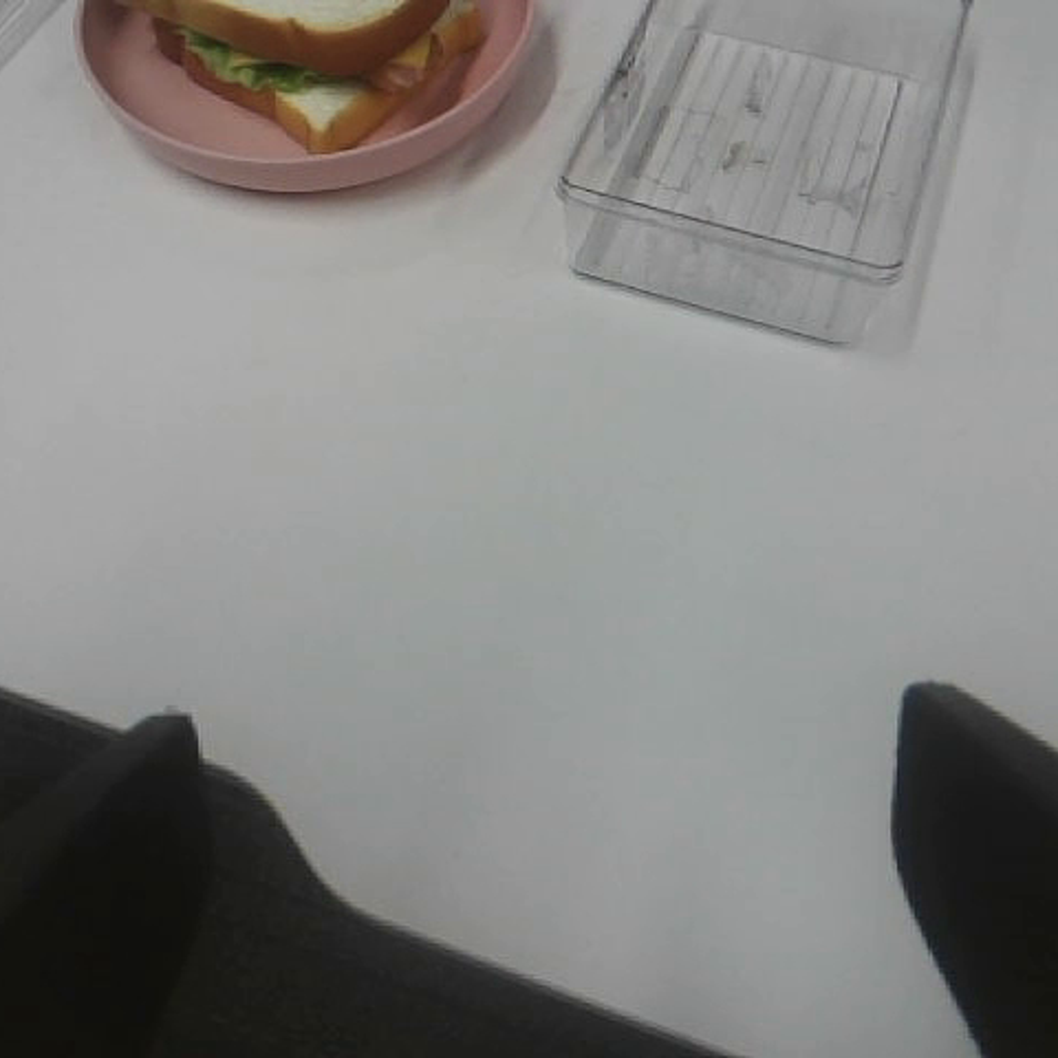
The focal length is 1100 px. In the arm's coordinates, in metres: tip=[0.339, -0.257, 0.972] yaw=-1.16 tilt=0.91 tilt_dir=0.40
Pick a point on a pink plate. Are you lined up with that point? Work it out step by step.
Pink plate: at (188, 126)
Going straight down, the gripper lands at: (507, 1012)
Offset right in the picture ≈ -0.139 m
Offset up in the picture ≈ 0.350 m
Picture right, in the arm's axes = (cos(yaw), sin(yaw)) = (cos(-1.16), sin(-1.16)) = (0.399, -0.917)
Picture up, in the arm's axes = (-sin(yaw), cos(yaw)) = (0.917, 0.399)
Move = offset right · picture right + offset up · picture up = -0.139 · (0.399, -0.917) + 0.350 · (0.917, 0.399) = (0.265, 0.267) m
New position = tip + move = (0.339, -0.257) + (0.265, 0.267) = (0.604, 0.010) m
Distance to move = √(0.265² + 0.267²) = 0.376 m
Lined up (within 0.02 m)? 0.376 ≥ 0.02, so no
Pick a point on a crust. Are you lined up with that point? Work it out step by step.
Crust: at (344, 54)
Going straight down, the gripper lands at: (507, 1012)
Offset right in the picture ≈ -0.067 m
Offset up in the picture ≈ 0.352 m
Picture right, in the arm's axes = (cos(yaw), sin(yaw)) = (cos(-1.16), sin(-1.16)) = (0.399, -0.917)
Picture up, in the arm's axes = (-sin(yaw), cos(yaw)) = (0.917, 0.399)
Move = offset right · picture right + offset up · picture up = -0.067 · (0.399, -0.917) + 0.352 · (0.917, 0.399) = (0.296, 0.202) m
New position = tip + move = (0.339, -0.257) + (0.296, 0.202) = (0.635, -0.055) m
Distance to move = √(0.296² + 0.202²) = 0.358 m
Lined up (within 0.02 m)? 0.358 ≥ 0.02, so no
